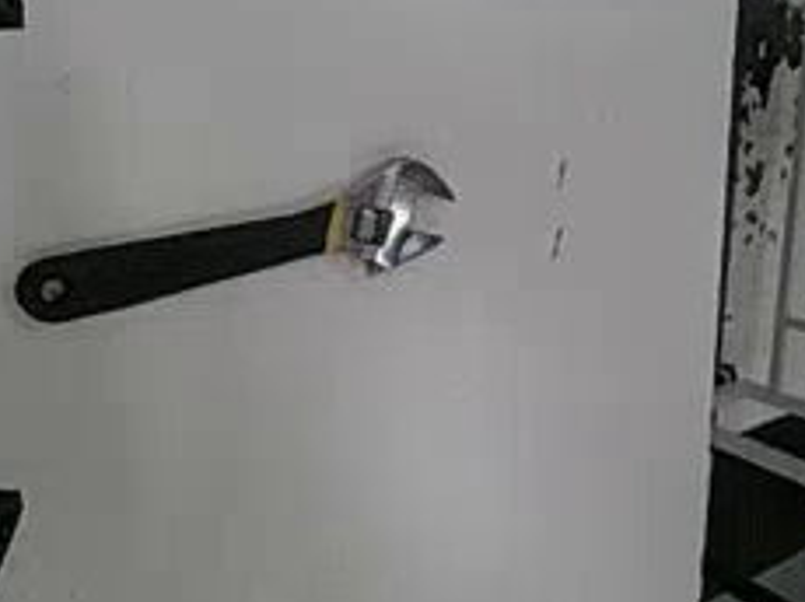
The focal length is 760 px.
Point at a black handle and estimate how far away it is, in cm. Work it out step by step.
Pixel: (110, 278)
Opposite edges: (18, 297), (327, 235)
Span in the image = √((327 − 18)² + (297 − 235)²) = 315 px
Actual span ≈ 12.7 cm
Distance from the camera = focal length × actual span / span in the image = 760 × 12.7 / 315 = 30.6 cm
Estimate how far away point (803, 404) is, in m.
1.57
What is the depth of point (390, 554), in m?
0.39
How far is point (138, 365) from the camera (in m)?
0.31
